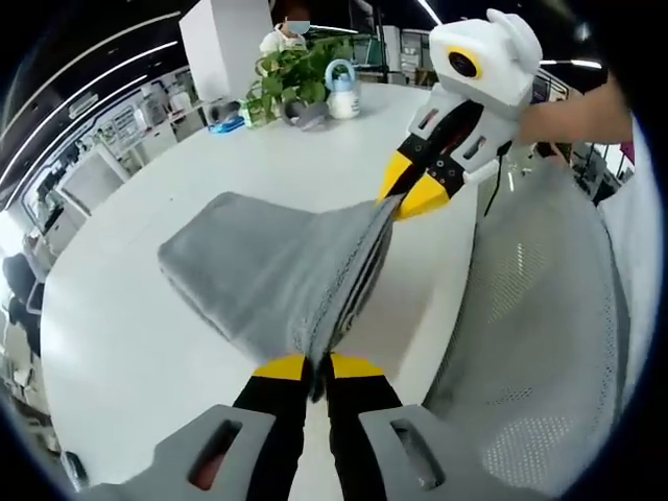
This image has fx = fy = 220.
I'd like the distance from the camera to the grey terry towel at <273, 273>.
A. 117 mm
B. 79 mm
C. 172 mm
D. 254 mm
D
Hey, which is nearer the camera, the spot at pixel <294, 222> or the spot at pixel <183, 102>?
A. the spot at pixel <183, 102>
B. the spot at pixel <294, 222>
B
How far from the camera would you say the spot at pixel <468, 341> is?
A. 182 mm
B. 74 mm
C. 116 mm
A
Say the depth of the spot at pixel <218, 167>.
A. 962 mm
B. 497 mm
B
How far away does the spot at pixel <373, 352> sit from the point where this was shot?
A. 127 mm
B. 195 mm
B
Please give distance of the spot at pixel <224, 78> from the grey terry towel at <273, 273>.
A. 3280 mm
B. 1635 mm
A
What's the range from the camera to the spot at pixel <181, 135>?
A. 1222 mm
B. 5902 mm
C. 556 mm
D. 2685 mm
D
